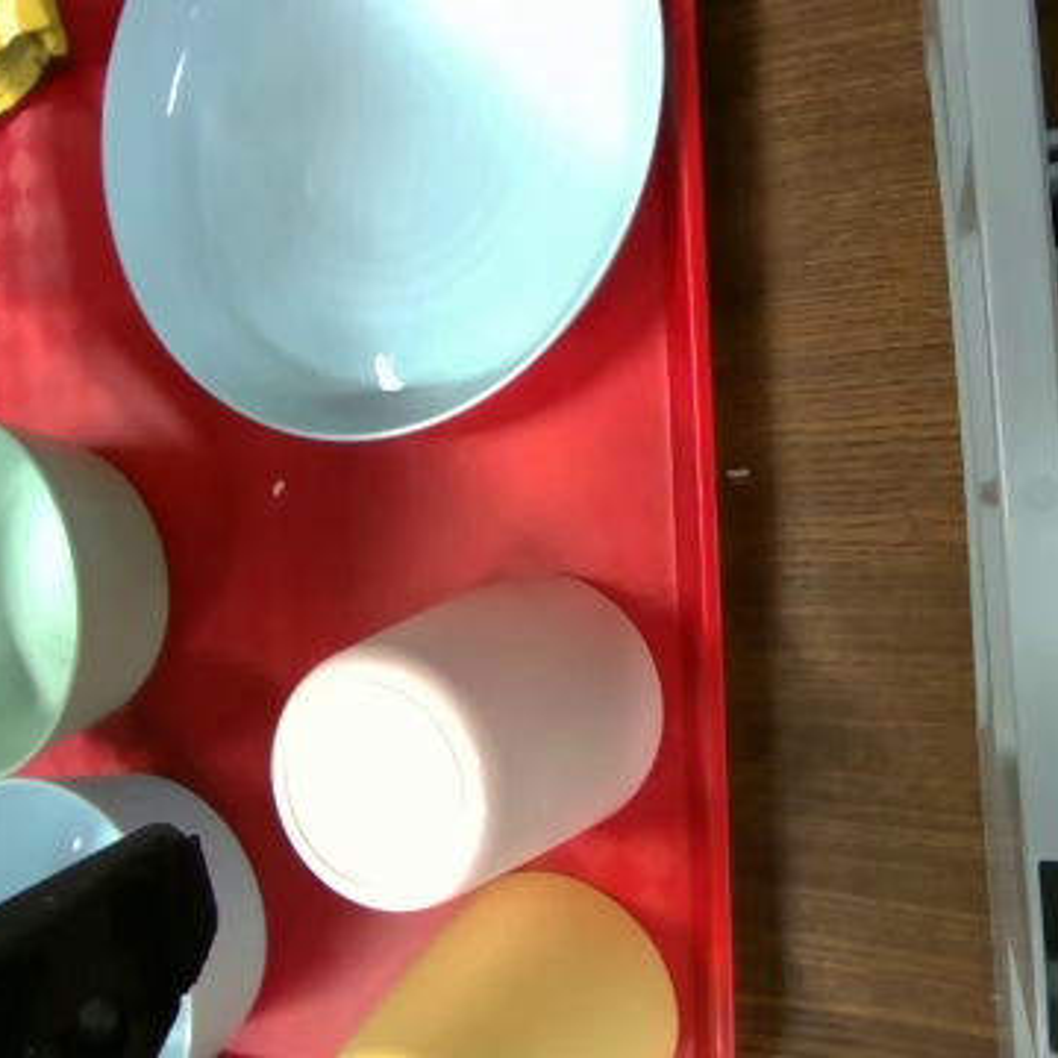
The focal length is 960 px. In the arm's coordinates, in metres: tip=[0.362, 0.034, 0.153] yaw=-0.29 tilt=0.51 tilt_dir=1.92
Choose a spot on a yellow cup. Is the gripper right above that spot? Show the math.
Yellow cup: pixel (539, 983)
Spot straight below the gripper: (833, 644)
Offset right in the picture: about -0.065 m
Offset up in the picture: about -0.083 m
Picture right, in the arm's axes = (cos(yaw), sin(yaw)) = (cos(-0.29), sin(-0.29)) = (0.958, -0.286)
Picture up, in the arm's axes = (-sin(yaw), cos(yaw)) = (0.286, 0.958)
Move = offset right * picture right + offset up * picture up = -0.065 * (0.958, -0.286) + (-0.083) * (0.286, 0.958) = (-0.086, -0.061) m
Goal = tip + move = (0.362, 0.034) + (-0.086, -0.061) = (0.276, -0.027) m
Length of the move = sqrt((-0.086)^2 + (-0.061)^2) = 0.105 m
Lined up (within 0.02 m)? 0.105 >= 0.02, so no
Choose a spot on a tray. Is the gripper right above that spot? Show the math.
Tray: pixel (324, 533)
Spot straight below the gripper: (833, 644)
Offset right in the picture: about -0.159 m
Offset up in the picture: about 0.026 m
Picture right, in the arm's axes = (cos(yaw), sin(yaw)) = (cos(-0.29), sin(-0.29)) = (0.958, -0.286)
Picture up, in the arm's axes = (-sin(yaw), cos(yaw)) = (0.286, 0.958)
Move = offset right * picture right + offset up * picture up = -0.159 * (0.958, -0.286) + 0.026 * (0.286, 0.958) = (-0.145, 0.070) m
Goal = tip + move = (0.362, 0.034) + (-0.145, 0.070) = (0.217, 0.104) m
Length of the move = sqrt((-0.145)^2 + 0.070^2) = 0.161 m
Lined up (within 0.02 m)? 0.161 >= 0.02, so no
